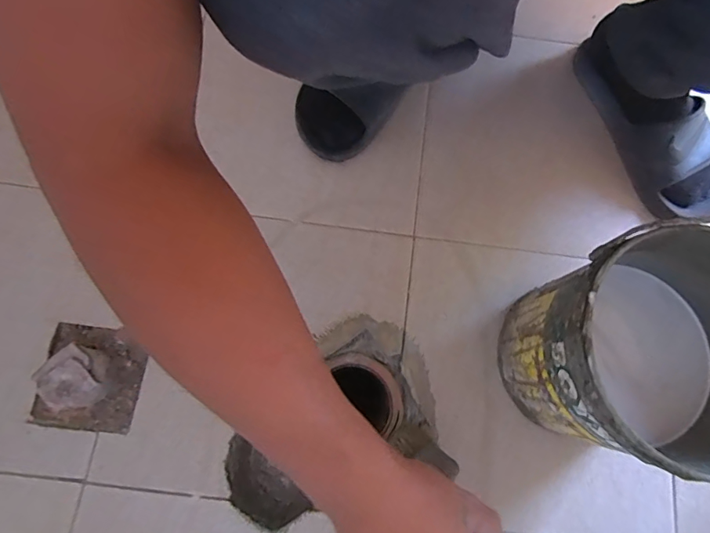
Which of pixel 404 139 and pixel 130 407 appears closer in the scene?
pixel 130 407

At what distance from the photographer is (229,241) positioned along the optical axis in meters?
0.25

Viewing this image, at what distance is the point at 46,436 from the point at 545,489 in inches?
20.58

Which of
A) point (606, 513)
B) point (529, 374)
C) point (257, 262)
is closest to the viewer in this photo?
point (257, 262)

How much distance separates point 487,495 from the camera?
0.45m

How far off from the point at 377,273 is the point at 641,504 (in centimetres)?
36.8

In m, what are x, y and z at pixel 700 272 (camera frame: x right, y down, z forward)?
(0.299, 0.005, 0.367)

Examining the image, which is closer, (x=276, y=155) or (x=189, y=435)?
(x=189, y=435)

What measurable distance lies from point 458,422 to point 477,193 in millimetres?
263

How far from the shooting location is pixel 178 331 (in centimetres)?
24.4

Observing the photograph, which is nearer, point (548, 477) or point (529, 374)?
point (529, 374)

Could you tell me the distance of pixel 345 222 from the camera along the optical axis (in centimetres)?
52.4

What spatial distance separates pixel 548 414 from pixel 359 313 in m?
0.22

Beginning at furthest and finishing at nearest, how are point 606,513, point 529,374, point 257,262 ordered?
point 606,513
point 529,374
point 257,262

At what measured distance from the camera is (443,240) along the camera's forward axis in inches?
20.21

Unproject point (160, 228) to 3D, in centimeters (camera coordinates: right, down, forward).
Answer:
(-9.8, -1.9, 23.0)

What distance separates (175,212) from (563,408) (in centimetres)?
32.1

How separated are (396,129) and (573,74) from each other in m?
0.25

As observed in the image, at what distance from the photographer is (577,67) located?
557 mm

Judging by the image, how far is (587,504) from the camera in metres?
0.45

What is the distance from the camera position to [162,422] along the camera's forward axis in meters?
0.48

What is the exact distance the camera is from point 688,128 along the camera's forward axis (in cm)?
48.7

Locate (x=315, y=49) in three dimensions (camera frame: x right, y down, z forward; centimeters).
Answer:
(-1.6, -9.2, 18.8)
